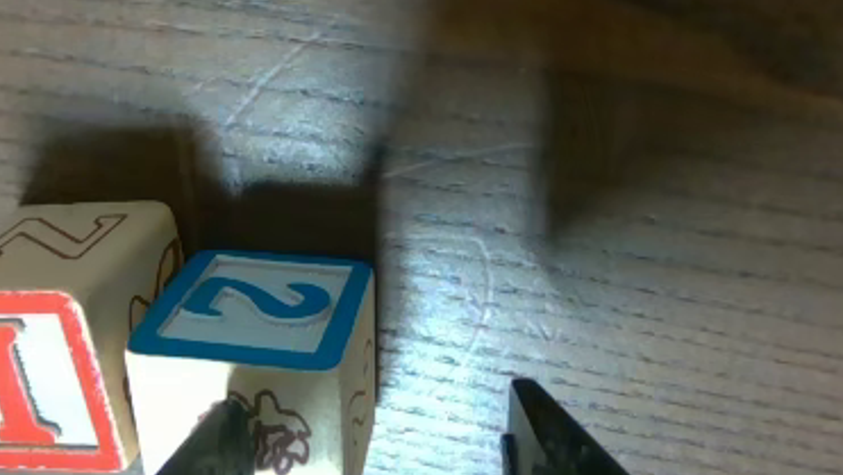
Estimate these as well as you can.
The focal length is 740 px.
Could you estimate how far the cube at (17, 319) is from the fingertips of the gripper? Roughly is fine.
approximately 2 in
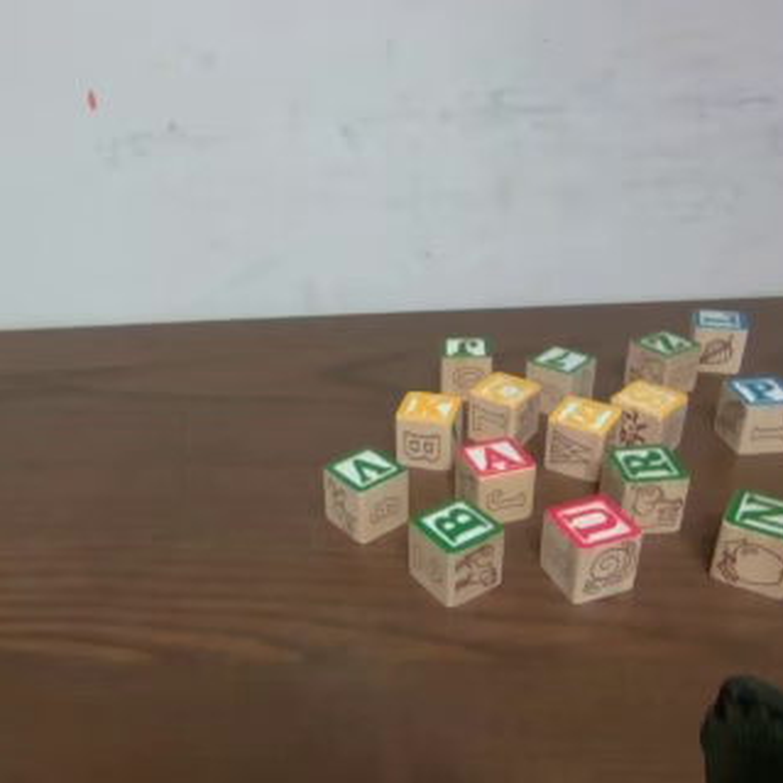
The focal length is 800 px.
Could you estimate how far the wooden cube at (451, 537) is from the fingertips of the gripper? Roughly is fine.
approximately 10 in
